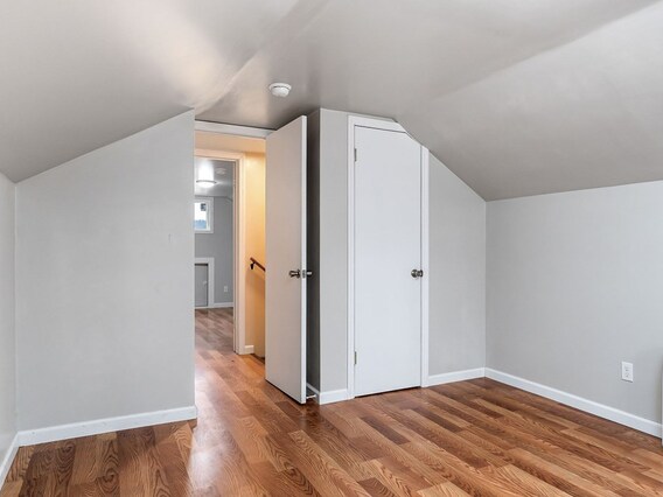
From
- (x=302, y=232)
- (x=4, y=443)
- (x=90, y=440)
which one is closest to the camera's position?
(x=4, y=443)

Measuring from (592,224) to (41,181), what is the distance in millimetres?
3442

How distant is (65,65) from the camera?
1400mm

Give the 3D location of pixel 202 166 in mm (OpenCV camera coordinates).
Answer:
(-1689, -1078, 6061)

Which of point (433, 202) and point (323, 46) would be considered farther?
point (433, 202)

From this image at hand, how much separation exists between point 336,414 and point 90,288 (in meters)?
1.73

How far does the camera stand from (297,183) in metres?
3.32

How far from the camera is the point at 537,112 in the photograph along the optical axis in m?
2.75

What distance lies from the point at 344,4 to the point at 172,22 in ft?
2.57

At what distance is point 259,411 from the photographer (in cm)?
313

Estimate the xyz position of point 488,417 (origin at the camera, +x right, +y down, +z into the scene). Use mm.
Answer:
(1030, 1107, 3015)

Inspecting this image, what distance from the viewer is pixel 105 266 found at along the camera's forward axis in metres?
2.78

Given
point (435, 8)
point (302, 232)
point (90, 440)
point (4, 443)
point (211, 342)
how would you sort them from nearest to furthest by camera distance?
1. point (435, 8)
2. point (4, 443)
3. point (90, 440)
4. point (302, 232)
5. point (211, 342)

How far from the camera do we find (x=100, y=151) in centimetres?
276

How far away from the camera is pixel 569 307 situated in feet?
10.7

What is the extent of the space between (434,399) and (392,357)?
432mm

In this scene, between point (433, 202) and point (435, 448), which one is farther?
point (433, 202)

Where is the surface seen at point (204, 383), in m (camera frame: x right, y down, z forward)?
(-1.03, 1.10, 3.78)

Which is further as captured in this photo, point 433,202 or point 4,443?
point 433,202

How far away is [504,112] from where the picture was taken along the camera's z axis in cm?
289

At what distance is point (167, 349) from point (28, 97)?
1.81m

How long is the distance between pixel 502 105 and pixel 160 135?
7.00 feet

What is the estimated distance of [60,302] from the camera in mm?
2668
